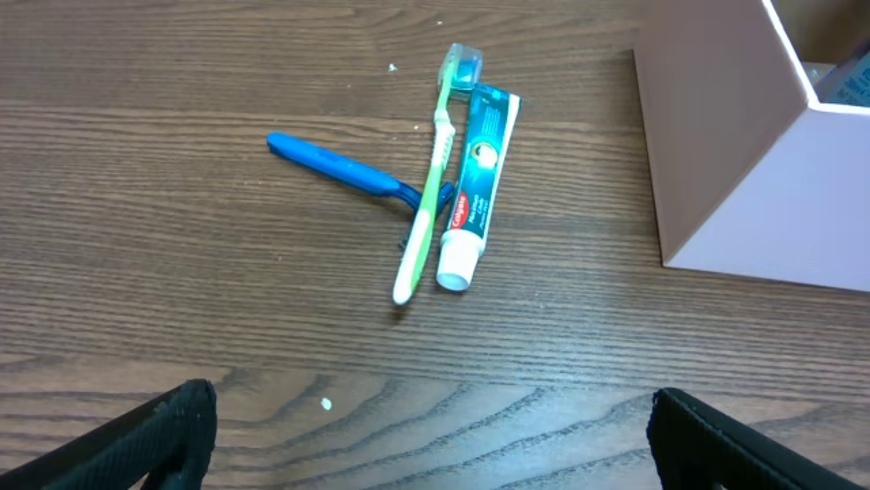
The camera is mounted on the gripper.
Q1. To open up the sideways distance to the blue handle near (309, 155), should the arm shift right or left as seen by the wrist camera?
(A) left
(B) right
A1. B

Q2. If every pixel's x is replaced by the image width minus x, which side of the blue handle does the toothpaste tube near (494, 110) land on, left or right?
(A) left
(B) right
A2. A

